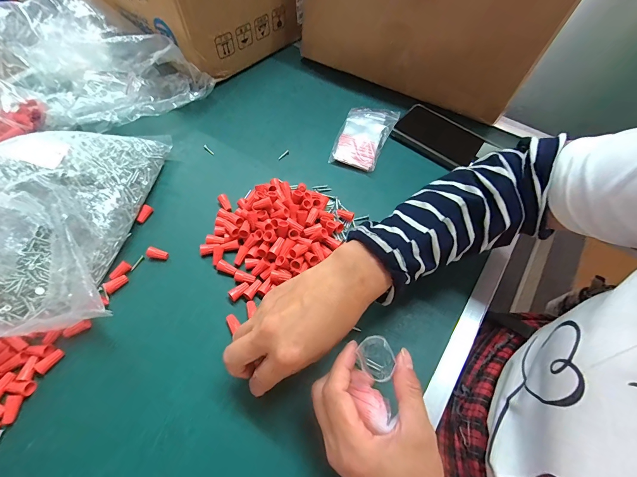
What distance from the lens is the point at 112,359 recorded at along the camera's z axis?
293 mm

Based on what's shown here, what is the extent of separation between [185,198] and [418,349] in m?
0.331

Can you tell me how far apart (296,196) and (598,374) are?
0.979 ft

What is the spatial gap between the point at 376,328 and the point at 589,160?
228 millimetres

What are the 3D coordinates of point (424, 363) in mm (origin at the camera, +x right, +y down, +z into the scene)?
(103, 122, 309)

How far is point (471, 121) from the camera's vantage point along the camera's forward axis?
47.1 centimetres

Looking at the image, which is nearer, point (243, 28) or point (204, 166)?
point (204, 166)

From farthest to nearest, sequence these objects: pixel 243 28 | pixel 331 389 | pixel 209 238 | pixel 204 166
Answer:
pixel 243 28
pixel 204 166
pixel 209 238
pixel 331 389

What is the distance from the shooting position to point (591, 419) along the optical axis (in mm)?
207

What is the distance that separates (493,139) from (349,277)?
35.6 centimetres

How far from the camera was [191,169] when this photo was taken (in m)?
0.419

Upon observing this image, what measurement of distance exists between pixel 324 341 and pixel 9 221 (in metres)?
0.280

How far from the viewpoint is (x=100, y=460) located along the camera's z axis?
0.258 m

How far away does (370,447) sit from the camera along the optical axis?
0.694 ft

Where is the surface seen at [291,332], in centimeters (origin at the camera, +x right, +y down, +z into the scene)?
(-2.1, 7.0, 23.0)

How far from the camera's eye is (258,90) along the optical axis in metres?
0.509

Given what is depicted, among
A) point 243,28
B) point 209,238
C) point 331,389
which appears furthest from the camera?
point 243,28

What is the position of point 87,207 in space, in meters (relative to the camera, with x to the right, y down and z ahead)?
(-0.246, -0.033, 0.317)

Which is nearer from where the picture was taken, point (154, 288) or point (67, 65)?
point (154, 288)

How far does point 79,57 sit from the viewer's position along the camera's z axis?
465mm

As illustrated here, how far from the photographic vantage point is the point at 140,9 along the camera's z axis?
444 millimetres

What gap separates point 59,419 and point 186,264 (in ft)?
0.560

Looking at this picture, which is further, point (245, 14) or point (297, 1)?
point (297, 1)
